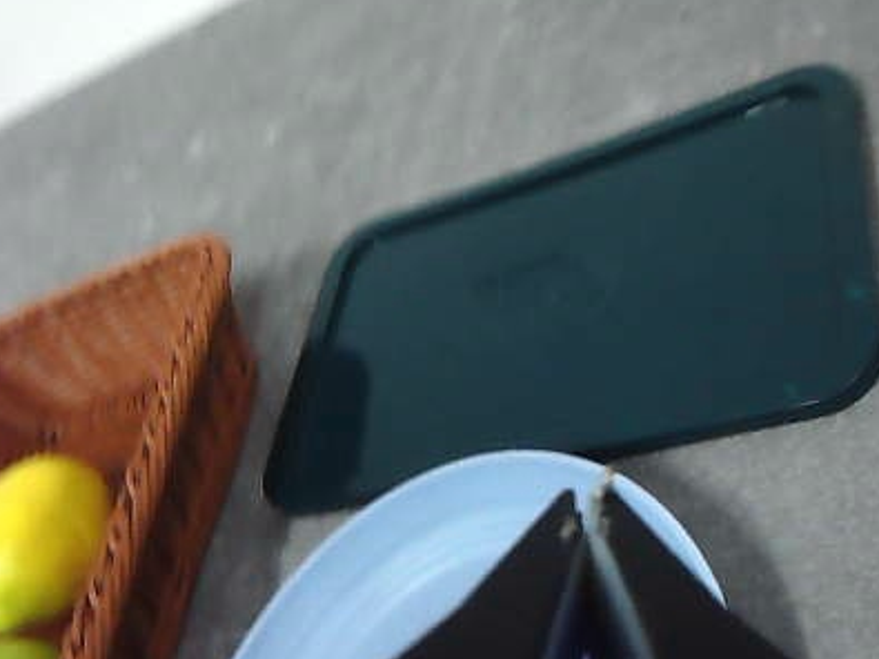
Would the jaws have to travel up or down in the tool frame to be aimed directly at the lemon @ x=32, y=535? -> down
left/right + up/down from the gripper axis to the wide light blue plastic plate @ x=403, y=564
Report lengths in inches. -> 2.5 left and 5.3 down
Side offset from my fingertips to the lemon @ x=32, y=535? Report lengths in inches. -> 8.5 left
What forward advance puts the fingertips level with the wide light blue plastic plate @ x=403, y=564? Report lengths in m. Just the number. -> 0.192
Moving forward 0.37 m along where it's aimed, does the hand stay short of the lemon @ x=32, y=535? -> No.
